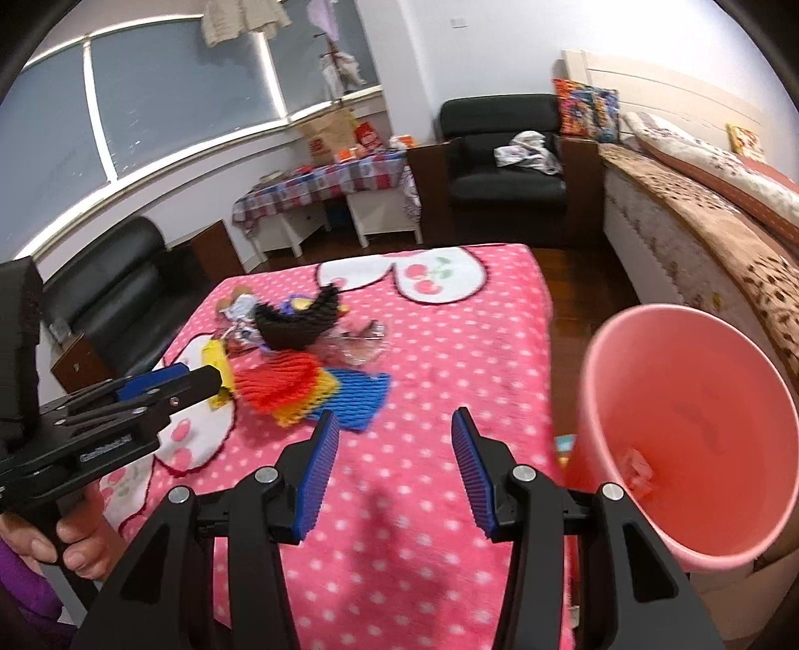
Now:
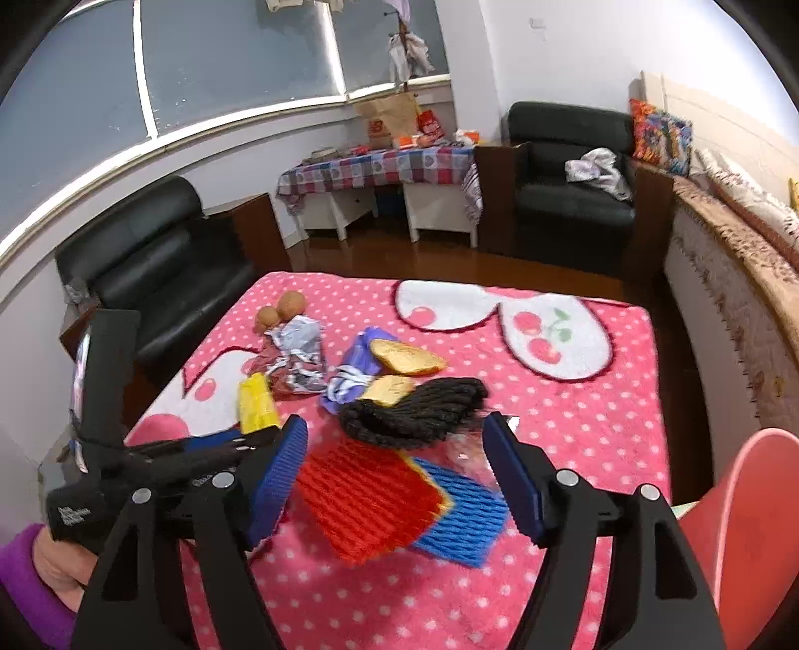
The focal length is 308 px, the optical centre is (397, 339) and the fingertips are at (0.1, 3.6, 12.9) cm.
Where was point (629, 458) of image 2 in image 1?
[495, 345]
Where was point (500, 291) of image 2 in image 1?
[395, 254]
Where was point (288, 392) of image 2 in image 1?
[238, 348]
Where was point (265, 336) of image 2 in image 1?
[221, 315]
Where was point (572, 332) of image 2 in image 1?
[453, 270]
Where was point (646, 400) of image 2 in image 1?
[514, 304]
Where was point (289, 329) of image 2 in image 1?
[237, 305]
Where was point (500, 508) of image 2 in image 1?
[378, 386]
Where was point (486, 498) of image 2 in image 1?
[367, 381]
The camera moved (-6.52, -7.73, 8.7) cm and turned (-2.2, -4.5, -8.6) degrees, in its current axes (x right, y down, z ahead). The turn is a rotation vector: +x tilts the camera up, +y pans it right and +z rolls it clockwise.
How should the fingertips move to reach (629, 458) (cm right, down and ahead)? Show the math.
In image 1: (495, 345)
Lens distortion: too large to triangulate
Estimated depth ≈ 16.4 cm
Right of the camera ≈ 16.9 cm
Down from the camera ≈ 8.7 cm
From the fingertips = (right, down, depth) - fingertips = (16.9, 8.7, 16.4) - (0.1, 3.6, 12.9) = (16.8, 5.1, 3.5) cm
Would the fingertips close on that exact spot? no
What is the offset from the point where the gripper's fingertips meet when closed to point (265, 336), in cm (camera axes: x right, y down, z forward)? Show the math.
In image 1: (221, 315)
Lens distortion: too large to triangulate
Estimated depth ≈ 28.7 cm
Right of the camera ≈ -13.2 cm
Down from the camera ≈ -0.3 cm
From the fingertips = (right, down, depth) - fingertips = (-13.2, -0.3, 28.7) - (0.1, 3.6, 12.9) = (-13.3, -3.9, 15.8) cm
Would the fingertips close on that exact spot? no
